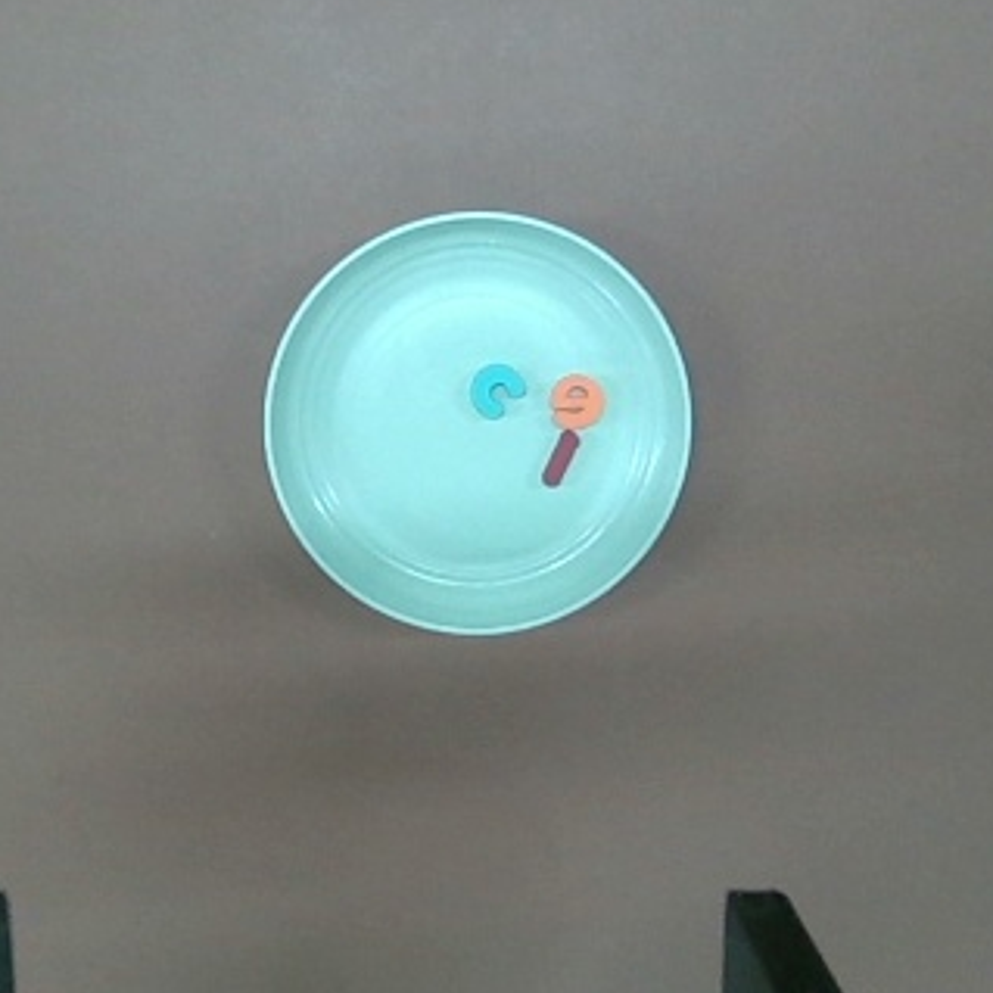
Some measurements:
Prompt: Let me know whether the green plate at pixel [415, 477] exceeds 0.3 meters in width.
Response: no

